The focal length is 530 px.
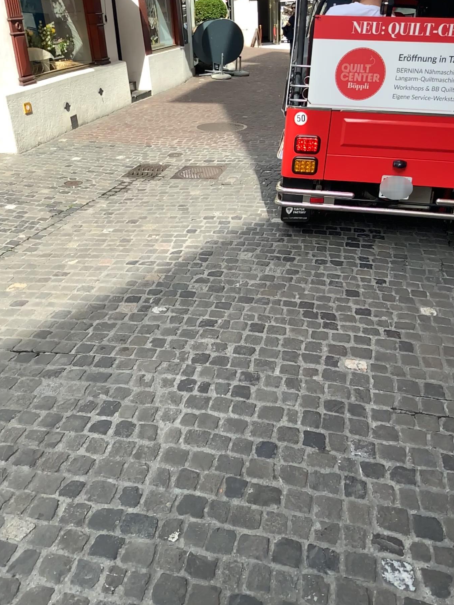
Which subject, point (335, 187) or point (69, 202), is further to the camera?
point (69, 202)

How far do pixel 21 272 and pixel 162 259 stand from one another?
938 mm

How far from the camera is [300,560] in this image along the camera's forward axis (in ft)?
5.24

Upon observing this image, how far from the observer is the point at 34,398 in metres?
2.30

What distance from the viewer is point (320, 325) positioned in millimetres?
2780

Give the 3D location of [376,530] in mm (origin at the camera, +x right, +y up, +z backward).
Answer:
(469, -719, -1695)

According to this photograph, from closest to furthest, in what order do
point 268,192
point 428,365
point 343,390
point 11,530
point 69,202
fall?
1. point 11,530
2. point 343,390
3. point 428,365
4. point 268,192
5. point 69,202

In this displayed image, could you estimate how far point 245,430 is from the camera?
2087 mm

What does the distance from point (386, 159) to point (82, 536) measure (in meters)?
2.75

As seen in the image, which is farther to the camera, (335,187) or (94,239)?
(94,239)

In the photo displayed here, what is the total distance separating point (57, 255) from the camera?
12.3ft

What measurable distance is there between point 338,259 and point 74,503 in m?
2.31

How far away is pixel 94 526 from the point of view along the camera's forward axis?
5.58ft

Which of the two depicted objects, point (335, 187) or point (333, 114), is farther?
point (335, 187)

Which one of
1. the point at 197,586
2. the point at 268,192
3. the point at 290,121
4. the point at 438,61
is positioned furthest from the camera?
the point at 268,192

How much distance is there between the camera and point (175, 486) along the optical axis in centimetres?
184

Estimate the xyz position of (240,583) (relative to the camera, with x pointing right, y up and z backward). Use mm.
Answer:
(38, -801, -1532)

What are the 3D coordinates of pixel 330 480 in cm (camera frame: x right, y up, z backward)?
(36, -62, -187)

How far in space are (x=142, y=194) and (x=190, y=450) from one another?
330 centimetres

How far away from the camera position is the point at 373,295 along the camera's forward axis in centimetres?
308

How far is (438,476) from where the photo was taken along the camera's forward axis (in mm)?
1888

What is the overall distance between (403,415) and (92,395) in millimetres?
1299

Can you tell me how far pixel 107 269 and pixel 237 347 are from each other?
1263mm
